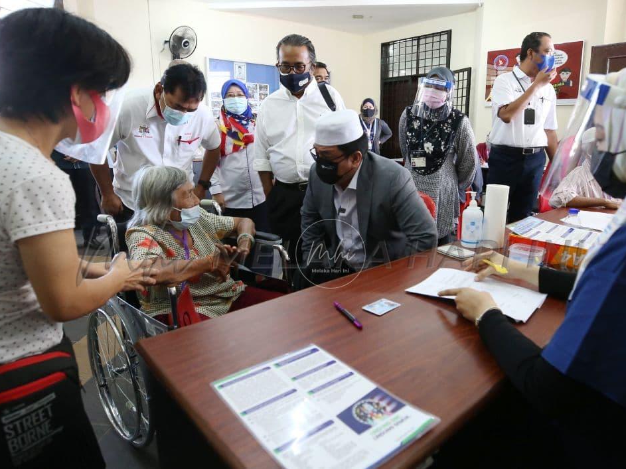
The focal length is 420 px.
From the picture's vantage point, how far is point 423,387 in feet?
2.71

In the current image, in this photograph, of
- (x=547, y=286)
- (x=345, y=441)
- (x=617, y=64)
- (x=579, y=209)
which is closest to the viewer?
(x=345, y=441)

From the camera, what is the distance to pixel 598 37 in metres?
5.00

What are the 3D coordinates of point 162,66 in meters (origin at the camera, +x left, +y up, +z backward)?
(2.18, 2.44, -6.16)

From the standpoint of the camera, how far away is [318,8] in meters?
6.60

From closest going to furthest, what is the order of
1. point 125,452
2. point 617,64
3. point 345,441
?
1. point 345,441
2. point 125,452
3. point 617,64

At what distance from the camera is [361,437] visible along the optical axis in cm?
69

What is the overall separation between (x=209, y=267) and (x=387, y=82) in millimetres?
7364

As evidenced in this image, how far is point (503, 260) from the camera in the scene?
4.44 ft

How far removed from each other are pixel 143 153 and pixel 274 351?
1.75 m

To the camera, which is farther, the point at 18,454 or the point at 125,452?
the point at 125,452

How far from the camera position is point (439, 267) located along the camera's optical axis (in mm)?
1486

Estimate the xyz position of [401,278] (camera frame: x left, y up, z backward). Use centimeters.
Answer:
(-30, -15, -139)

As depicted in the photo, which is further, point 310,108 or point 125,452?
point 310,108

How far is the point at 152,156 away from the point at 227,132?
82 centimetres

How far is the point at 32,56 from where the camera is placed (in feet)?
2.78

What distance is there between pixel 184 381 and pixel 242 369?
12 centimetres

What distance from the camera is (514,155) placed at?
2.99 m

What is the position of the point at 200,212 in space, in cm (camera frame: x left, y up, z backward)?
(49, 10, -185)

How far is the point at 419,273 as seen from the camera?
4.68 feet

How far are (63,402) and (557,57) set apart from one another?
6200mm

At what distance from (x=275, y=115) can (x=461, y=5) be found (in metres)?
5.15

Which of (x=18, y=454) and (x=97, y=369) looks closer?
(x=18, y=454)
